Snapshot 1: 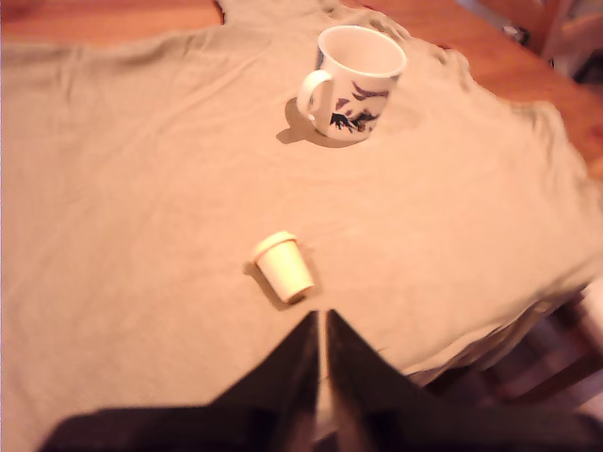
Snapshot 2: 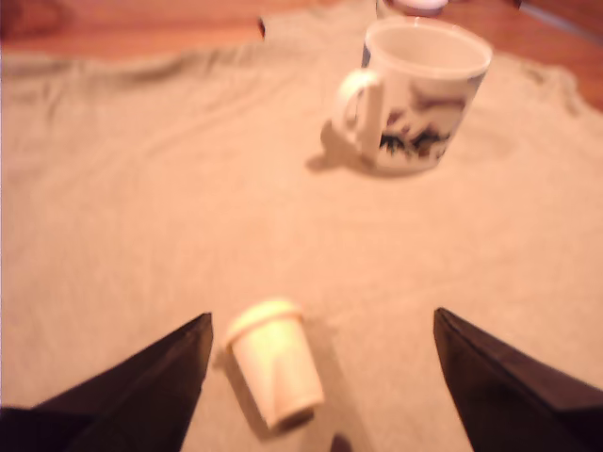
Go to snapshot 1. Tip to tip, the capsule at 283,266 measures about 45 mm.
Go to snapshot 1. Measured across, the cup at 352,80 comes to 71 mm.
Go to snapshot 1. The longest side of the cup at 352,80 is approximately 108 mm.
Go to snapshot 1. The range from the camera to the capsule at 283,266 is 285 mm.
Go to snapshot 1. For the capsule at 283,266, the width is 30 mm.
